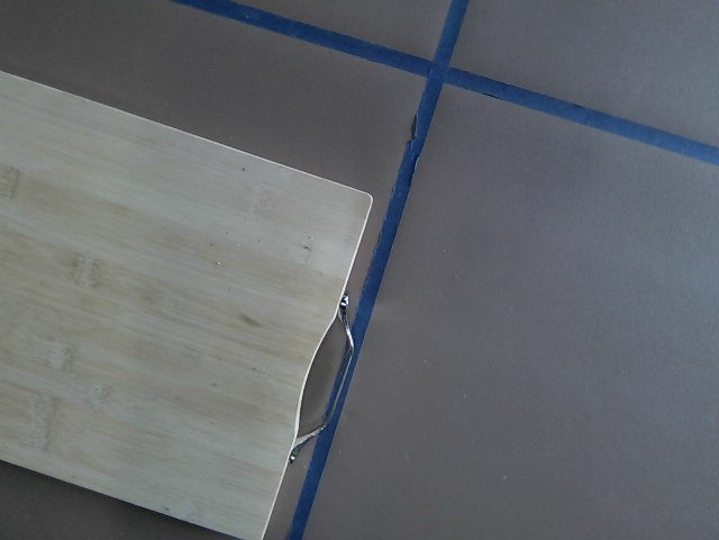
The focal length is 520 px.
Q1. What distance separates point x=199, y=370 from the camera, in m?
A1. Roughly 0.33 m.

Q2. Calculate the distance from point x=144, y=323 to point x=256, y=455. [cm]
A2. Roughly 11 cm.

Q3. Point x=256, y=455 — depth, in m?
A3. Roughly 0.33 m.

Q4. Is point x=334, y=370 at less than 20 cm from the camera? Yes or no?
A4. No.

